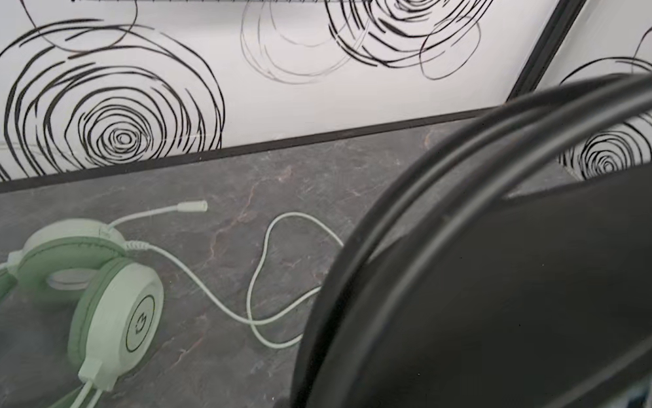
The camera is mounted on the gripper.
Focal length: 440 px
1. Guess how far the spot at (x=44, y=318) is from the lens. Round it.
19 inches
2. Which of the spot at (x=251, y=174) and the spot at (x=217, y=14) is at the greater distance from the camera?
The spot at (x=251, y=174)
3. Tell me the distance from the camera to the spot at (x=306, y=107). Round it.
29 inches
